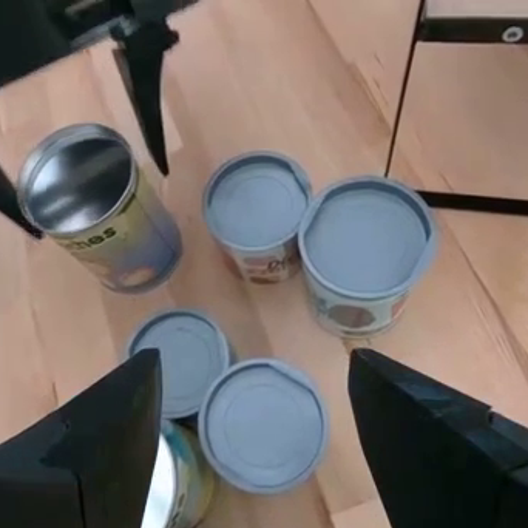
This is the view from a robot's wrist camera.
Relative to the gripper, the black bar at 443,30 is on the right.
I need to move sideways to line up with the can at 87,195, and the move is 7.8 cm left.
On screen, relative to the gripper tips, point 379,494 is lower.
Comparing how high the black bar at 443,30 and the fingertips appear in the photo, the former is higher.
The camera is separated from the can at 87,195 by 26.2 cm.
